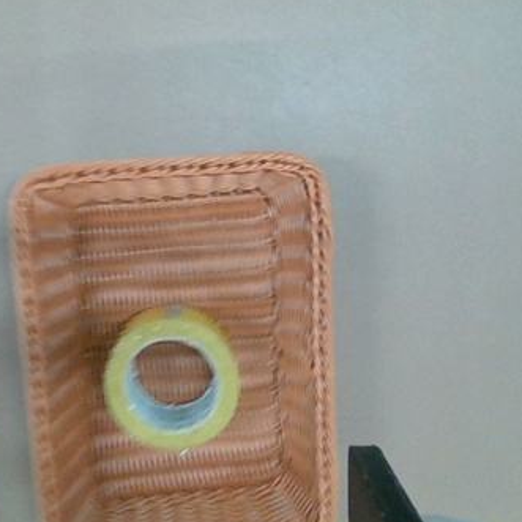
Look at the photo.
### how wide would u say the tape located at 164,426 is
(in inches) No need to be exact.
It's about 4 inches across.

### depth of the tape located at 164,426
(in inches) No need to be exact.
About 20 inches.

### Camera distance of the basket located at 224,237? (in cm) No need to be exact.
Depth: 52 centimetres.

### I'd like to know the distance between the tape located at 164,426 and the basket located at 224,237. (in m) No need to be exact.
Somewhere around 0.17 metres.

